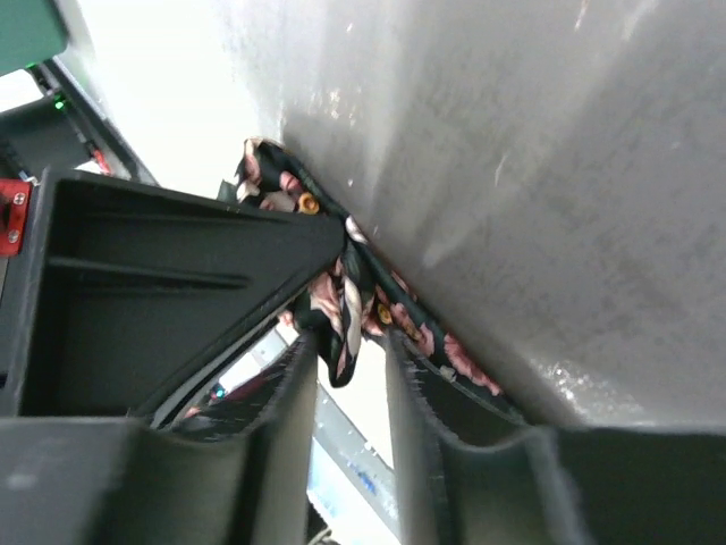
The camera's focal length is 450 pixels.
Taking depth into account, the point at (669, 158) and the point at (439, 151) are 4.5 cm apart.
The range from the camera to the point at (604, 401) is 9.9 cm.
Of the pair the point at (549, 375) and the point at (669, 158), the one farther out is the point at (549, 375).
